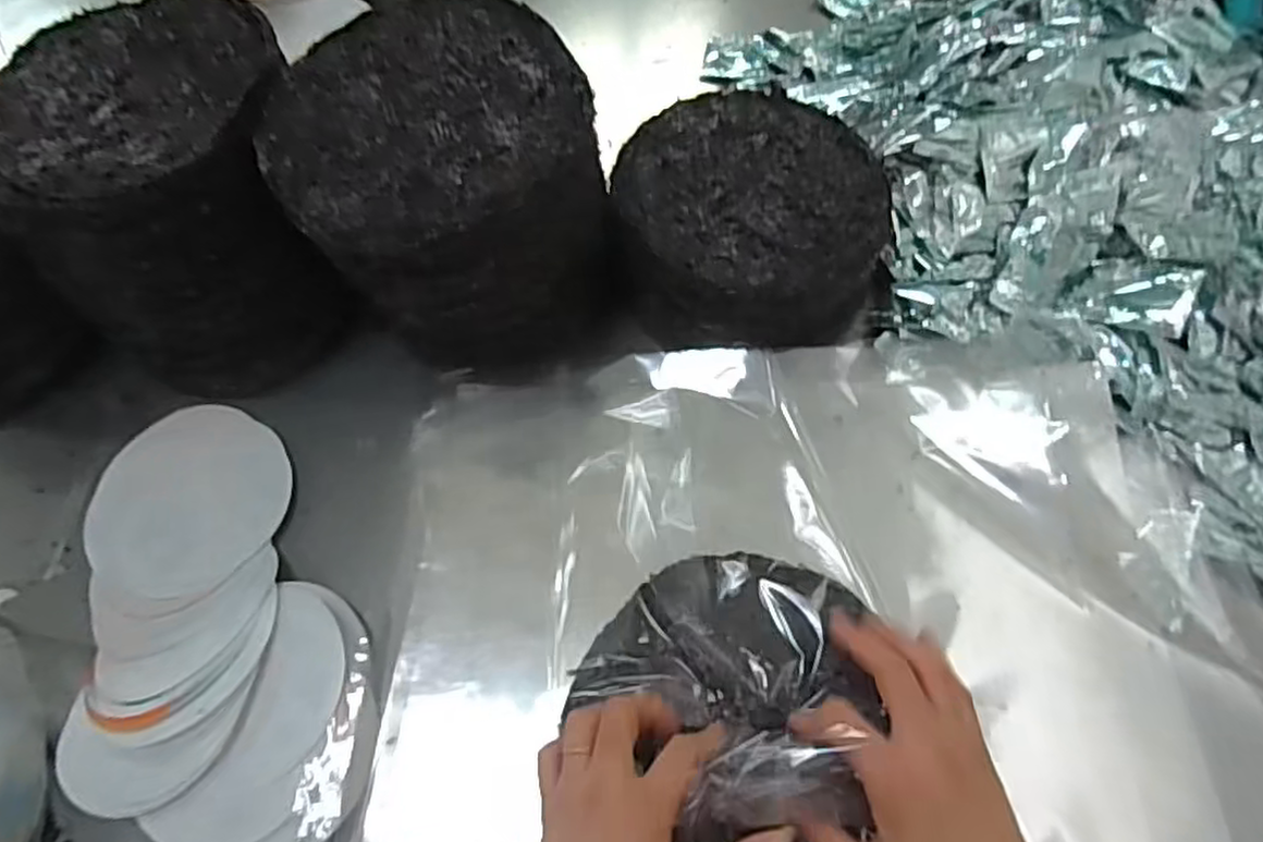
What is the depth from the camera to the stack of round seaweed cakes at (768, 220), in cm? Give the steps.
Edges: (614, 220), (892, 220)
True size across the view ≈ 21.7 cm
Size in pixels = 892 − 614 = 278 px
Focal length ≈ 750 px
Depth = focal length × true size ÷ size in pixels = 750 × 21.7 ÷ 278 = 58.5 cm
